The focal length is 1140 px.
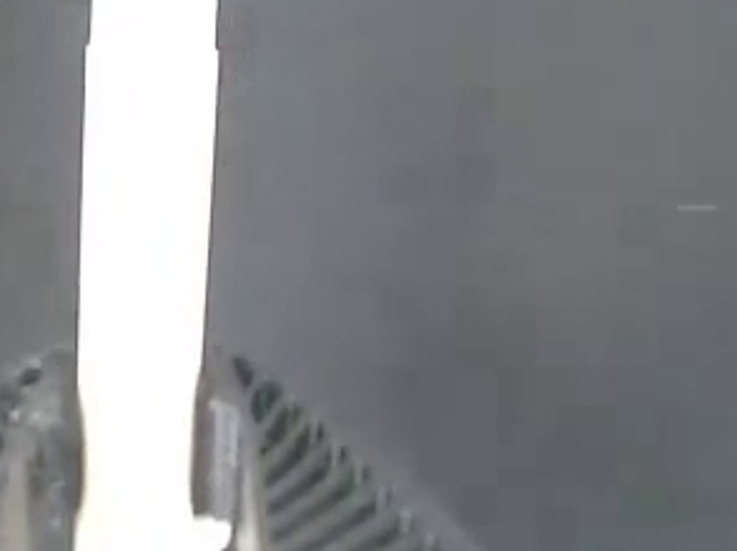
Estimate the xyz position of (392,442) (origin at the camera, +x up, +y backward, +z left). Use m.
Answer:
(-0.036, -0.251, -0.005)

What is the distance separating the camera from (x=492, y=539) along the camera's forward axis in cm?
25.7

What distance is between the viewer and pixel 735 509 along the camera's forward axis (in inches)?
10.73

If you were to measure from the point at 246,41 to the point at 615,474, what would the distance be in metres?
0.125

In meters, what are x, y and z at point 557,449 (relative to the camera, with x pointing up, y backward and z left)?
(-0.038, -0.261, -0.041)

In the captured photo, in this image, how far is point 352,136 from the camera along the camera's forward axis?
0.819 feet

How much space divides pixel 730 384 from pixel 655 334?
0.021 m

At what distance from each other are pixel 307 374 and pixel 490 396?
0.135ft

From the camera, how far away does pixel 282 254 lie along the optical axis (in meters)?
0.244

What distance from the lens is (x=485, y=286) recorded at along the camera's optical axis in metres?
0.257

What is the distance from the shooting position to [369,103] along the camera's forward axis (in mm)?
251

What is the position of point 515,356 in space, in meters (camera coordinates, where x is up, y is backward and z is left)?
(-0.018, -0.258, -0.032)

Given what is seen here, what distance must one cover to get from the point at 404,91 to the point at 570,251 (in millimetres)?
52

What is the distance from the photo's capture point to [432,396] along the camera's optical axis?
25.3 centimetres

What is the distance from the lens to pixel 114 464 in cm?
12.4

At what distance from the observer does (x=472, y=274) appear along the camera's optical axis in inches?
10.10

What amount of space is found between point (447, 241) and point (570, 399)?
1.75 inches

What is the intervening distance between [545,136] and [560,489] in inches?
3.08
